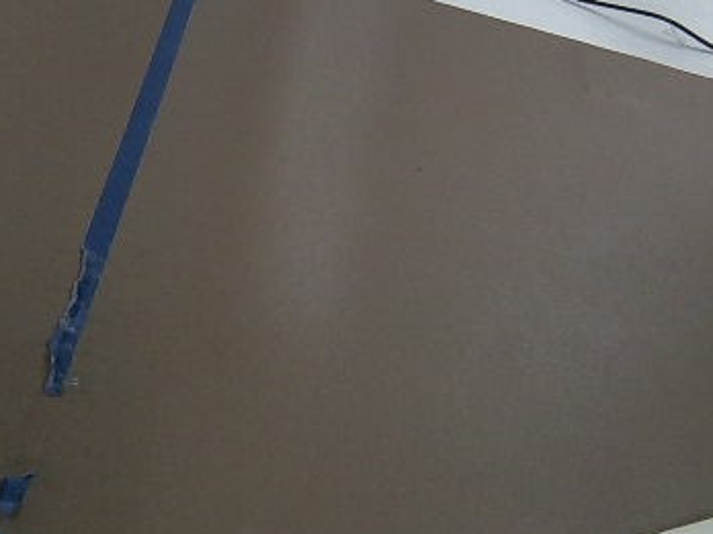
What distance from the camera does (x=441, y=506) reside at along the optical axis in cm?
33.4

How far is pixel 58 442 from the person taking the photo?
0.312 meters

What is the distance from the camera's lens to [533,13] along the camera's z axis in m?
0.669

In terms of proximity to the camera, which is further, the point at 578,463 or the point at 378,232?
the point at 378,232

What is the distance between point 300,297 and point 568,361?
0.362 feet

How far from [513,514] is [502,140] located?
179 millimetres

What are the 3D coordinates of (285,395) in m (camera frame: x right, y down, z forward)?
(-0.025, 0.046, 0.342)

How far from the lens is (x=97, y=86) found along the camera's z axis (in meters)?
0.398

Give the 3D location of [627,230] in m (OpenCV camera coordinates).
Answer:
(0.122, -0.017, 0.429)

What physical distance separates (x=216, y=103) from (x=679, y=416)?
23.1 centimetres

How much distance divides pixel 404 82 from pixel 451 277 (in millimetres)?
108

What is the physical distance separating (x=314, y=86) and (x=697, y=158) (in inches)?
7.58

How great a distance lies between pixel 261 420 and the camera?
335mm

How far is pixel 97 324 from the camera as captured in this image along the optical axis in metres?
0.339

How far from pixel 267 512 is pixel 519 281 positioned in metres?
0.147

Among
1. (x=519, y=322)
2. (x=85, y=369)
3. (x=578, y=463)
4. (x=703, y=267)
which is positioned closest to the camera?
(x=85, y=369)

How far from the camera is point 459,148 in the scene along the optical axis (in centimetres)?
43.1

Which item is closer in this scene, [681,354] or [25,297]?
[25,297]

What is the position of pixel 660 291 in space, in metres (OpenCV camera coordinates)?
(0.132, 0.011, 0.413)

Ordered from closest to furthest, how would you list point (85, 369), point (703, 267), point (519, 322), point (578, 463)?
point (85, 369)
point (578, 463)
point (519, 322)
point (703, 267)

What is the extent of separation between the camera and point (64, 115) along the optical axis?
385 mm

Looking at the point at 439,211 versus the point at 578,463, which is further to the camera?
the point at 439,211

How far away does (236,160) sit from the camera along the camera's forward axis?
15.55 inches
